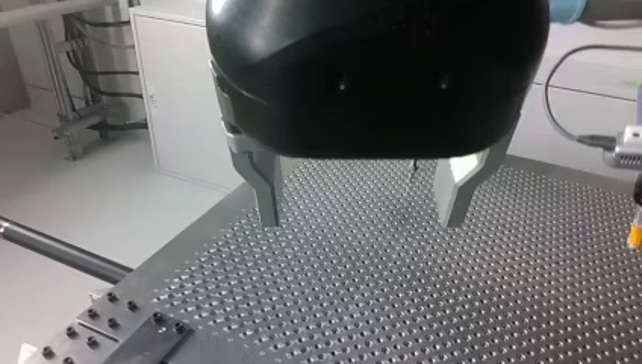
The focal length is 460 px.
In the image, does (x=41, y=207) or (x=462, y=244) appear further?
(x=41, y=207)

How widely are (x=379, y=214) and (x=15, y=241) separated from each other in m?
0.547

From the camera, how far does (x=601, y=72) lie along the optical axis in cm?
131.8

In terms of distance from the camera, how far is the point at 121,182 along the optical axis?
2.181 m

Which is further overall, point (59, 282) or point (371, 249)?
point (59, 282)

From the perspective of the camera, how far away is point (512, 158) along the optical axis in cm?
94.5

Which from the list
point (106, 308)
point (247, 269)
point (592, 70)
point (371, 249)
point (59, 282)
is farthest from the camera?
point (59, 282)

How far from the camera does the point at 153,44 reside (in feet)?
6.145

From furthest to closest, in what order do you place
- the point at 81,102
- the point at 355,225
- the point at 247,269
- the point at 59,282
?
the point at 81,102 → the point at 59,282 → the point at 355,225 → the point at 247,269

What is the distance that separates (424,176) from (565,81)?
0.791 metres

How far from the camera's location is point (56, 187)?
2.113 m

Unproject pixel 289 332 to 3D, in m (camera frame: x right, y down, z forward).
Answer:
(-0.041, 0.156, 0.526)

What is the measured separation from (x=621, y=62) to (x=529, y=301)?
1024mm

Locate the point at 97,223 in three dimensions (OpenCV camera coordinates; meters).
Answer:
(-0.945, 0.113, 1.911)

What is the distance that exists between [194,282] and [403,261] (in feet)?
0.927

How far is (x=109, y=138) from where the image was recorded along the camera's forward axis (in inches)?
100.06

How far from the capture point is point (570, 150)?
4.621ft

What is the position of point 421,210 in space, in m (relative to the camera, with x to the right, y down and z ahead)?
(0.158, 0.023, 0.762)

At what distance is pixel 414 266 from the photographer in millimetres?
638

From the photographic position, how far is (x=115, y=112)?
7.924 feet

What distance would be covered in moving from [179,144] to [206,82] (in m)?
0.371

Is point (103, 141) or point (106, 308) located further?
point (103, 141)

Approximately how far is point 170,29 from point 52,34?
0.766 meters
